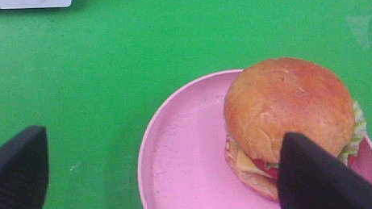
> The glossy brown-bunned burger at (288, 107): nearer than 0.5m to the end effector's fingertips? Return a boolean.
True
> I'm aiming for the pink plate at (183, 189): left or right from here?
right
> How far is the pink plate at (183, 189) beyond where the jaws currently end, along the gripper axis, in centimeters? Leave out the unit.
19.2
